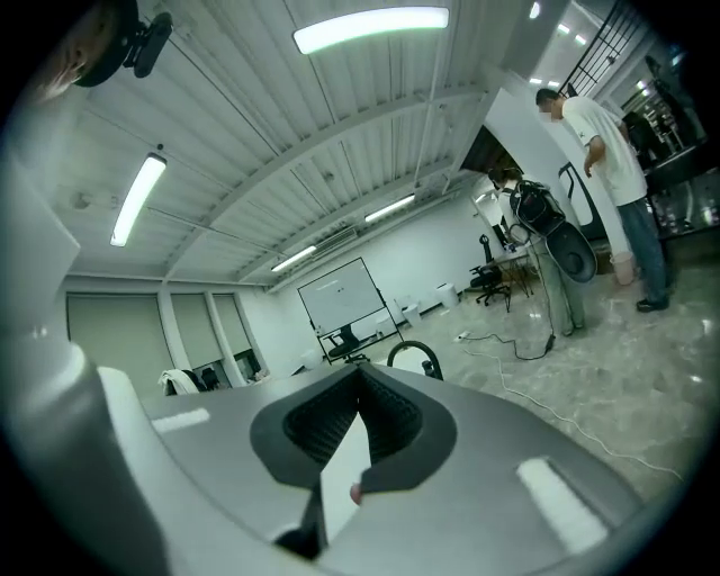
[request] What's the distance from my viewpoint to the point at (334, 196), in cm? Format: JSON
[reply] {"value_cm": 281.7}
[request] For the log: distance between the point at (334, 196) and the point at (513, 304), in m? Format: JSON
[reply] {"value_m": 3.423}
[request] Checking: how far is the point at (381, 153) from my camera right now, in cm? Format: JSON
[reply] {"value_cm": 224.4}
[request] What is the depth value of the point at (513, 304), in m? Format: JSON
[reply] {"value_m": 2.059}
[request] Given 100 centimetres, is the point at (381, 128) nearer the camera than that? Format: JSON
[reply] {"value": false}
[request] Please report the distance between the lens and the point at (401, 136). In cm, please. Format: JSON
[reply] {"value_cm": 202.5}
